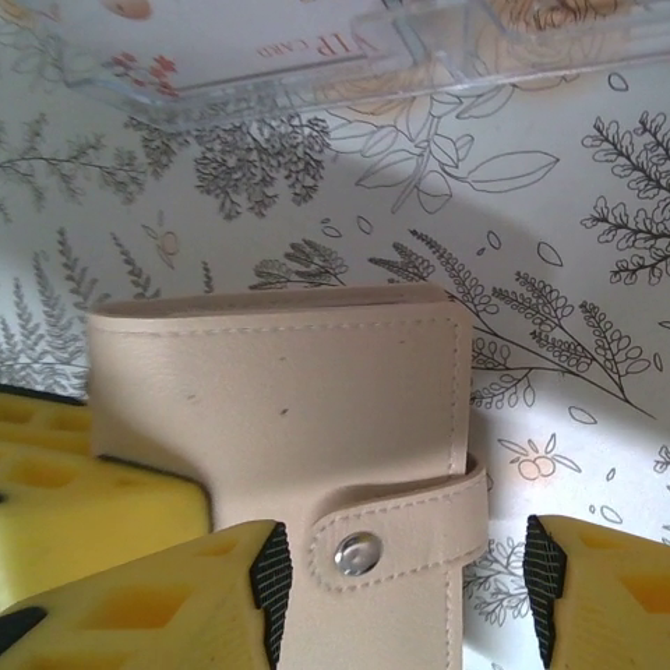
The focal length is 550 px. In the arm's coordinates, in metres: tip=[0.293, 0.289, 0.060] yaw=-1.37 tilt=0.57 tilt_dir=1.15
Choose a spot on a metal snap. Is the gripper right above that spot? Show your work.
Metal snap: at (358, 554)
Going straight down, the gripper lands at: (462, 488)
Gap right in the image ≈ -0.016 m
Gap up in the image ≈ -0.010 m
Image right, in the arm's axes = (cos(yaw), sin(yaw)) = (cos(-1.37), sin(-1.37)) = (0.199, -0.980)
Image up, in the arm's axes = (-sin(yaw), cos(yaw)) = (0.980, 0.199)
Move = gap right × image right + gap up × image up = -0.016 × (0.199, -0.980) + (-0.010) × (0.980, 0.199) = (-0.013, 0.014) m
New position = tip + move = (0.293, 0.289) + (-0.013, 0.014) = (0.280, 0.303) m
Length of the move = √((-0.013)² + 0.014²) = 0.019 m
Lined up (within 0.02 m)? 0.019 < 0.02, so yes
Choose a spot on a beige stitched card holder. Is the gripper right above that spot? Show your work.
Beige stitched card holder: at (314, 405)
Going straight down, the gripper lands at: (462, 488)
Gap right in the image ≈ -0.022 m
Gap up in the image ≈ 0.021 m
Image right, in the arm's axes = (cos(yaw), sin(yaw)) = (cos(-1.37), sin(-1.37)) = (0.199, -0.980)
Image up, in the arm's axes = (-sin(yaw), cos(yaw)) = (0.980, 0.199)
Move = gap right × image right + gap up × image up = -0.022 × (0.199, -0.980) + 0.021 × (0.980, 0.199) = (0.016, 0.026) m
New position = tip + move = (0.293, 0.289) + (0.016, 0.026) = (0.309, 0.315) m
Length of the move = √(0.016² + 0.026²) = 0.031 m
Lined up (within 0.02 m)? 0.031 ≥ 0.02, so no
